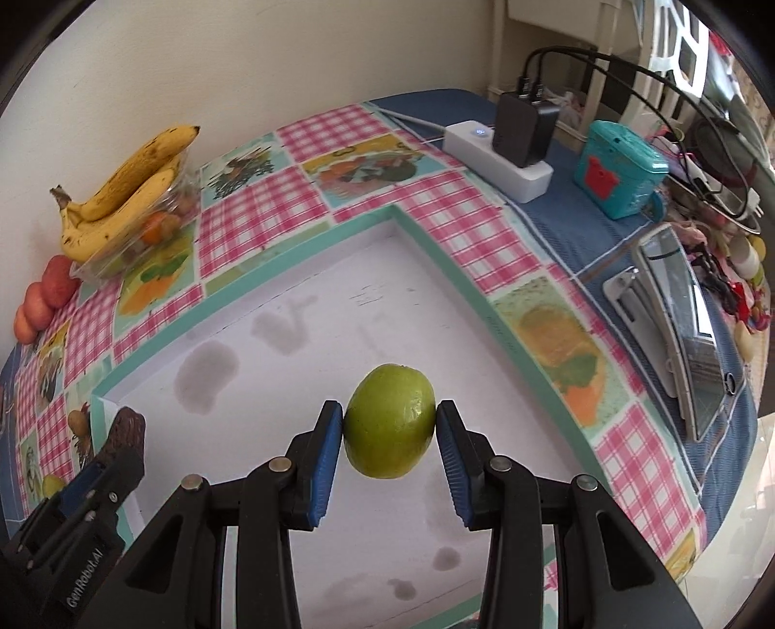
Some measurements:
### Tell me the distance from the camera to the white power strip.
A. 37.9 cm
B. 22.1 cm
B

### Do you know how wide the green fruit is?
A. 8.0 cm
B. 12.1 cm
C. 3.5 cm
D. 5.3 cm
C

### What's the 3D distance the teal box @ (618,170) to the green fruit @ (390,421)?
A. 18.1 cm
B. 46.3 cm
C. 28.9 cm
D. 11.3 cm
C

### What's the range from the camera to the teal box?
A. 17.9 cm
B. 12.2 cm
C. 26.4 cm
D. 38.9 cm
A

